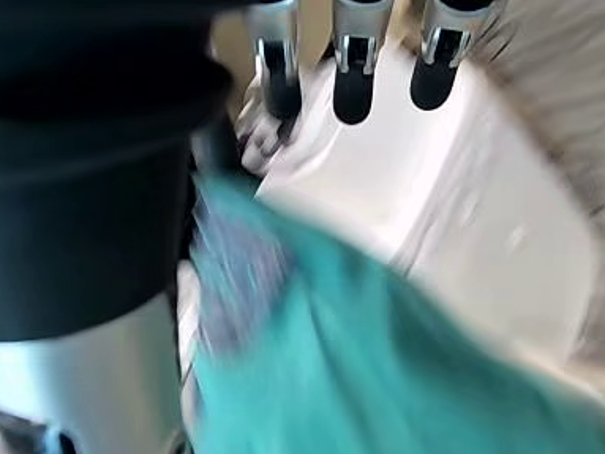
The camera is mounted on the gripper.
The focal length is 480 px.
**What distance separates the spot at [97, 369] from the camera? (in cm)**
roughly 8 cm

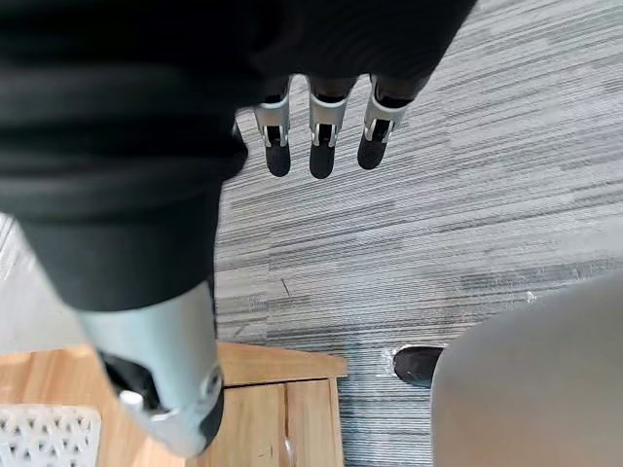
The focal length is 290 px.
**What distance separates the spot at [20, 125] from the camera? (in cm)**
roughly 4 cm

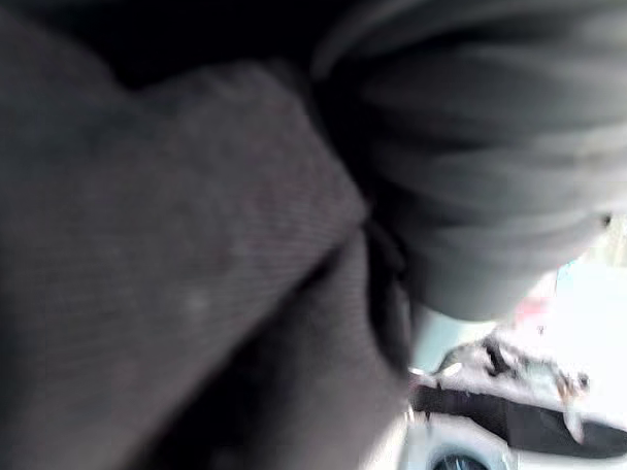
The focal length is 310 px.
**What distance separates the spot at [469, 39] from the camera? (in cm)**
roughly 7 cm

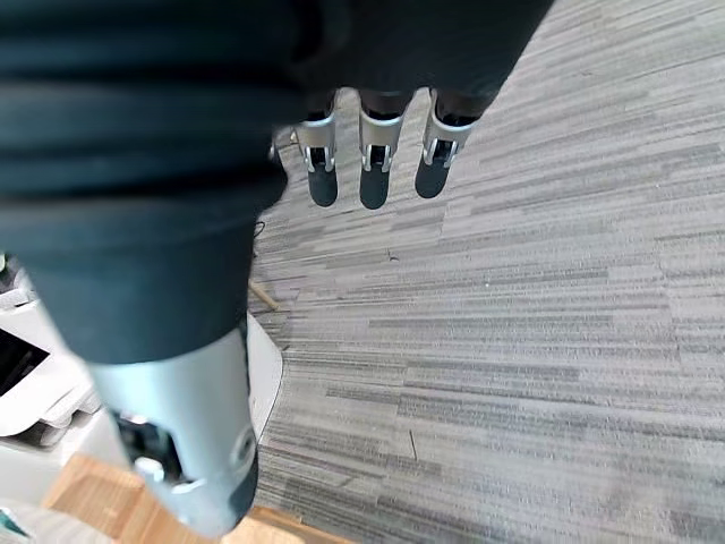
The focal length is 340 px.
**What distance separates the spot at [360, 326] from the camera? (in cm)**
roughly 91 cm

